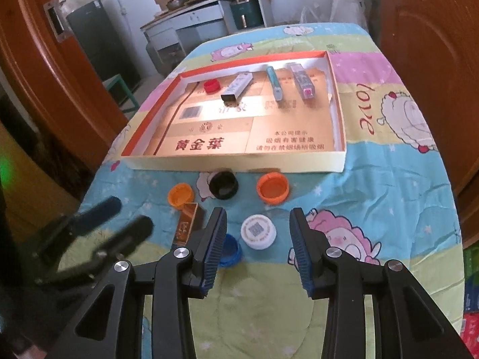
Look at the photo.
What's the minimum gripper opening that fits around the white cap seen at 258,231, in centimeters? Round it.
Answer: Approx. 3 cm
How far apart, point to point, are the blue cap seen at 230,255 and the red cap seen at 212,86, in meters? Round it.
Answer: Approx. 0.29 m
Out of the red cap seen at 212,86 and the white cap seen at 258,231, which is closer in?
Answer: The white cap
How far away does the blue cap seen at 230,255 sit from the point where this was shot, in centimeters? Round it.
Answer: Approx. 16 cm
